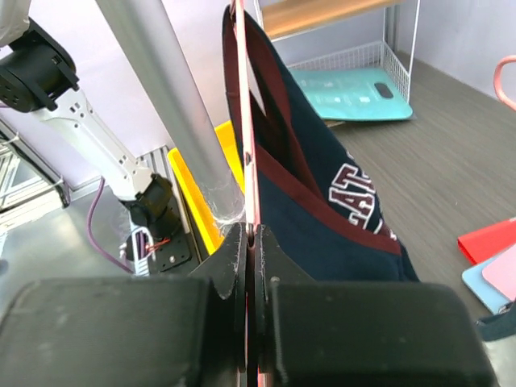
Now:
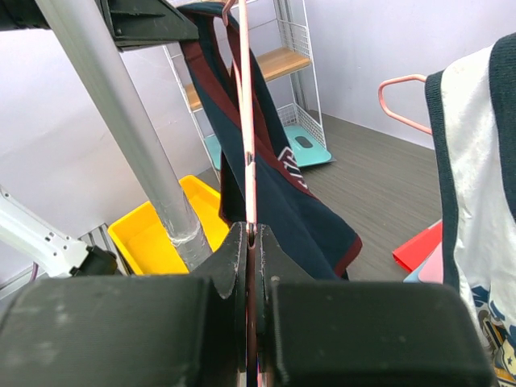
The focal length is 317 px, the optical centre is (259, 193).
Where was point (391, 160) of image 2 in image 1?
[485, 129]
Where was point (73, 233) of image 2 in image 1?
[138, 150]
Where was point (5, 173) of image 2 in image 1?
[80, 85]
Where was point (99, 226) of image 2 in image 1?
[160, 148]
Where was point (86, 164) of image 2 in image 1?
hidden
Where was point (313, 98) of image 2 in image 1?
[406, 38]
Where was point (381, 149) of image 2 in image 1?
[476, 113]
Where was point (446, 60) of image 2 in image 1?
out of view
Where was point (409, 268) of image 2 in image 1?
[474, 260]
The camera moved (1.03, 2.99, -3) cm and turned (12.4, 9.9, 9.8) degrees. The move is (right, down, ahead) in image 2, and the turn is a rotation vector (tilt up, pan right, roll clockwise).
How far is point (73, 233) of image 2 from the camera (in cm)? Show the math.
Same point in image 1: (138, 150)
Lens distortion: small
Without the rotation = (138, 150) rotated by (-12.4, -9.9, -9.8) degrees = (70, 246)
Disparity in y = 246 - 233 = 13 px
Pixels from centre = 246 - 193 = 53 px
Depth = (focal length · move down - pixels from centre · move ahead) / disparity = (317 · 2.99 - 53 · (-3)) / 13 = (947.83 - (-159)) / 13 = 1106.83 / 13 = 85.1 cm
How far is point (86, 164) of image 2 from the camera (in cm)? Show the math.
Same point in image 1: hidden, so can't triangulate
Estimated depth ≈ 78.9 cm
